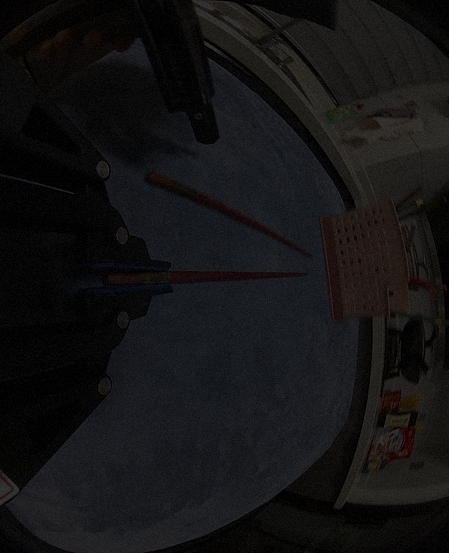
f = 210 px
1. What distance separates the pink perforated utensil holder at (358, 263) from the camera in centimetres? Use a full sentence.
The distance between the camera and the pink perforated utensil holder at (358, 263) comes out to 28.8 centimeters.
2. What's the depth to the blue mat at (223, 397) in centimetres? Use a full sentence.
As far as I can tell, the blue mat at (223, 397) is 15.0 centimeters from the camera.
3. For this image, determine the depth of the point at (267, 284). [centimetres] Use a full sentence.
The camera is separated from the point at (267, 284) by 20.5 centimeters.
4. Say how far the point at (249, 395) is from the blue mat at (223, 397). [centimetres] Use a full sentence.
The 3D distance between the point at (249, 395) and the blue mat at (223, 397) comes to 3.2 centimeters.
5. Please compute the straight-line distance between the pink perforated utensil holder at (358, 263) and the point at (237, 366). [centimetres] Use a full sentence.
In the real scene, the pink perforated utensil holder at (358, 263) and the point at (237, 366) are separated by 26.2 centimeters, point to point.
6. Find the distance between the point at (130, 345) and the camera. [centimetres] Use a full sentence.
As far as I can tell, the point at (130, 345) is 11.3 centimeters from the camera.
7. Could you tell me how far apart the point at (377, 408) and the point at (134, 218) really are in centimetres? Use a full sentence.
The real-world distance between the point at (377, 408) and the point at (134, 218) is approximately 93.3 centimeters.
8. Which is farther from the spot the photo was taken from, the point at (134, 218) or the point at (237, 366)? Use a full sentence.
As for the point at (134, 218) and the point at (237, 366), the farther away is the point at (237, 366).
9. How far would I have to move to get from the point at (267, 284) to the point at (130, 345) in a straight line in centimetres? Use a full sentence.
As the crow flies, the point at (267, 284) to the point at (130, 345) is 14.0 centimeters.
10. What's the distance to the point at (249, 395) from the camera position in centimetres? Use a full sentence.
The distance between the camera and the point at (249, 395) comes out to 16.9 centimeters.
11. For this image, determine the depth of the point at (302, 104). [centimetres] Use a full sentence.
Along the camera's viewing axis, the point at (302, 104) is 34.7 centimeters out.
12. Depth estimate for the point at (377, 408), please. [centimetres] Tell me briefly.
The scene depth at the point at (377, 408) is 52.0 centimeters.
